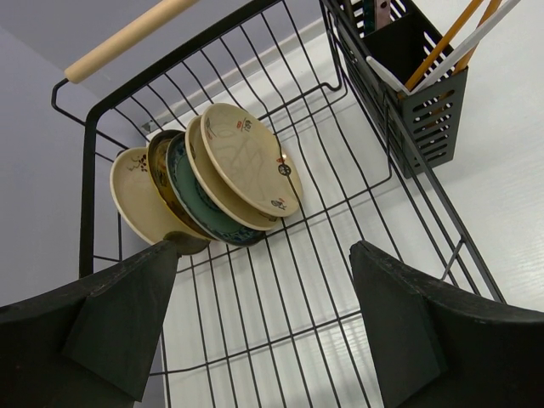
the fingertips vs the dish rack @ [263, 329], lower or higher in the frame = higher
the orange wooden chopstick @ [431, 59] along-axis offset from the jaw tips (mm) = 144
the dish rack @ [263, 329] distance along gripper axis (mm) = 49
